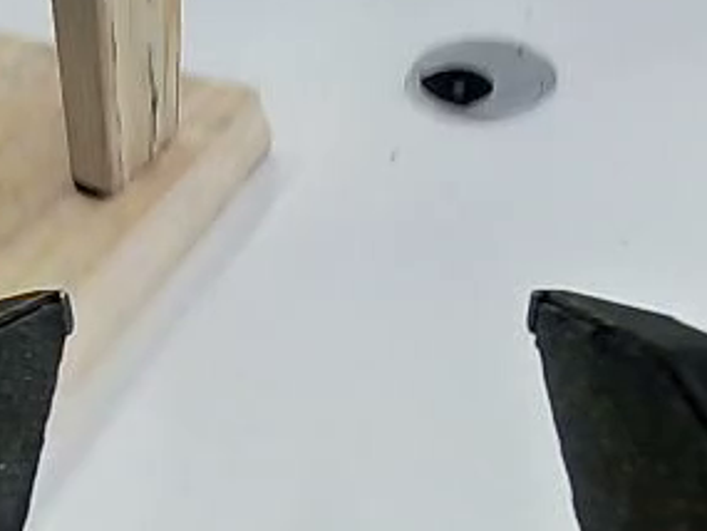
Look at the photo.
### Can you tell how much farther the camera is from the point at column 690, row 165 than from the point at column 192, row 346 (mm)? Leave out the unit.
43

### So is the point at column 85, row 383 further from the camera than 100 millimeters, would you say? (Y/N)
Y

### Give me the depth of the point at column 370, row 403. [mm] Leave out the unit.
208

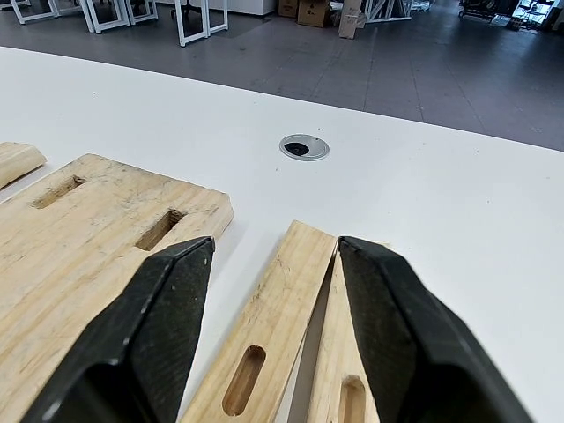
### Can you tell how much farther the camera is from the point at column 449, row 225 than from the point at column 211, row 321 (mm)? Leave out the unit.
73

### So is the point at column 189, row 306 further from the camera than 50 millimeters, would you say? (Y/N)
Y

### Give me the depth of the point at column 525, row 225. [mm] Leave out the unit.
240

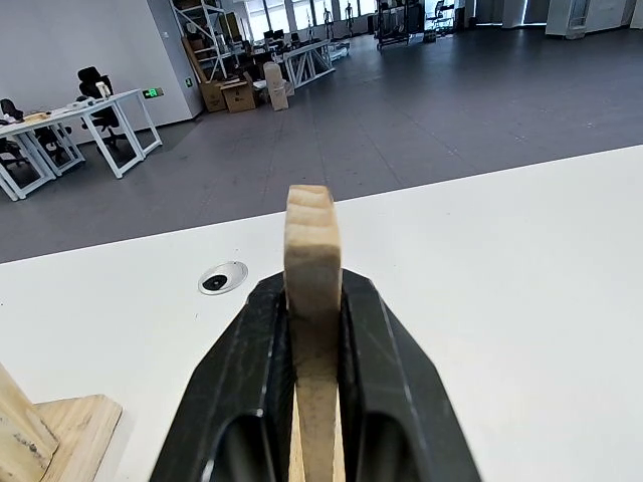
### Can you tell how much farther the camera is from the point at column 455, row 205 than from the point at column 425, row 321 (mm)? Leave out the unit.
124

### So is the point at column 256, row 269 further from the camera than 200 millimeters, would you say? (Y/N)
Y

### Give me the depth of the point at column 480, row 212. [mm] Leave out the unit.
360

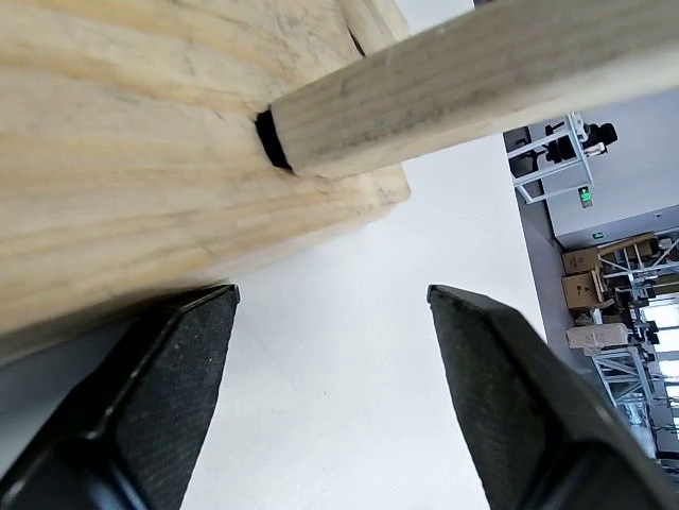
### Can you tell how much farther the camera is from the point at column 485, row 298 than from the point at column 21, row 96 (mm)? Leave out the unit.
29

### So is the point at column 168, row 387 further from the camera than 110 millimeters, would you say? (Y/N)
N

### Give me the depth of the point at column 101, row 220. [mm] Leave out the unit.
55

